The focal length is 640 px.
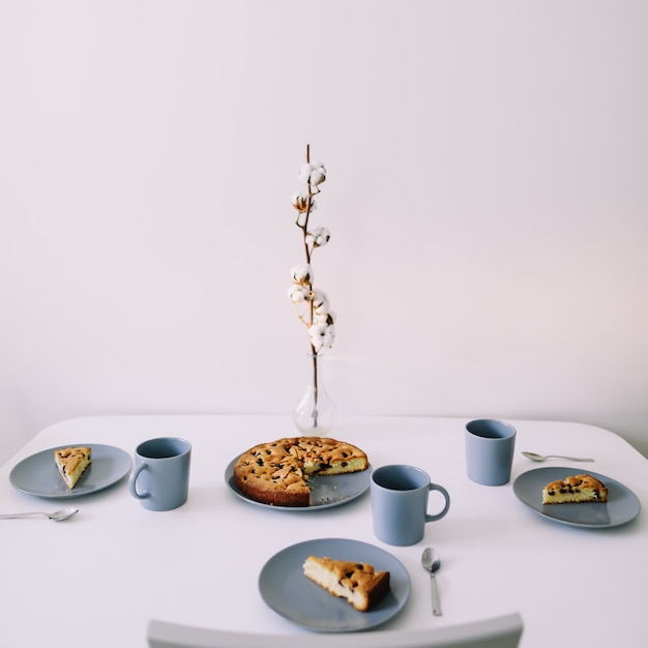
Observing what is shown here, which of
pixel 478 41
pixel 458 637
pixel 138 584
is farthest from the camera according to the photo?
pixel 478 41

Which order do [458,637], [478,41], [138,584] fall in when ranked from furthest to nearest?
1. [478,41]
2. [138,584]
3. [458,637]

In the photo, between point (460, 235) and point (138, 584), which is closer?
point (138, 584)

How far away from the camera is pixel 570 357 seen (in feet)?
5.05

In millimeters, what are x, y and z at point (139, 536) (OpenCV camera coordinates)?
(-289, 333, 1001)

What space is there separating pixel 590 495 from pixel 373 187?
803 mm

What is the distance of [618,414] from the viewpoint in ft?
5.14

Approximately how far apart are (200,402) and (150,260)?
374mm

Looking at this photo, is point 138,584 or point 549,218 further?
point 549,218

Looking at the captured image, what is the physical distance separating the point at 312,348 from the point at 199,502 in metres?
0.49

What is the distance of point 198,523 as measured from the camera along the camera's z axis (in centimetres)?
104

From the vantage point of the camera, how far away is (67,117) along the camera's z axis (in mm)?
1514

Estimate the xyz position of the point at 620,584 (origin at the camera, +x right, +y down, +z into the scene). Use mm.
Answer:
(404, 355, 872)

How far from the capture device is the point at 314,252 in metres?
1.52

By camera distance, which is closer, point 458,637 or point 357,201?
point 458,637

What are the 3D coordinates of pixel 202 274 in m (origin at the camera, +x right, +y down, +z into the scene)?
(-0.29, -0.12, 1.55)

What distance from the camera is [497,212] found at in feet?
4.86

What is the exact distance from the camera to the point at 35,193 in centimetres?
155

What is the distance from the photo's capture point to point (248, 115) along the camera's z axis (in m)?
1.48

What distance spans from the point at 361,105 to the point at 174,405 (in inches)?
34.0

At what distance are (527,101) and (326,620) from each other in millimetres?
1166

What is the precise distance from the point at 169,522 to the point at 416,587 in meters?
0.42

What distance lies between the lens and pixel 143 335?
5.24 ft
